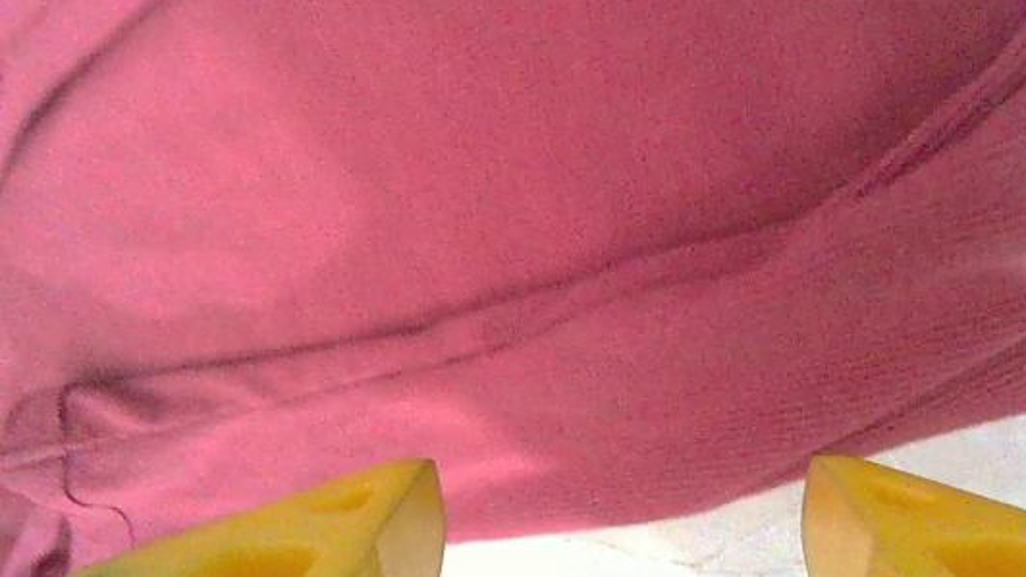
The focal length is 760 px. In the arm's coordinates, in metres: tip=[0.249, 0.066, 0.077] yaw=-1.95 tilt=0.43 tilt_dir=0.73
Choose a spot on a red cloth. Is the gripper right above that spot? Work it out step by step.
Red cloth: at (606, 132)
Spot straight below the gripper: (746, 303)
Offset right in the image ≈ -0.030 m
Offset up in the image ≈ 0.033 m
Image right, in the arm's axes = (cos(yaw), sin(yaw)) = (cos(-1.95), sin(-1.95)) = (-0.370, -0.929)
Image up, in the arm's axes = (-sin(yaw), cos(yaw)) = (0.929, -0.370)
Move = offset right × image right + offset up × image up = -0.030 × (-0.370, -0.929) + 0.033 × (0.929, -0.370) = (0.042, 0.016) m
Goal = tip + move = (0.249, 0.066) + (0.042, 0.016) = (0.291, 0.082) m
Distance to move = √(0.042² + 0.016²) = 0.045 m
Lined up (within 0.02 m)? 0.045 ≥ 0.02, so no
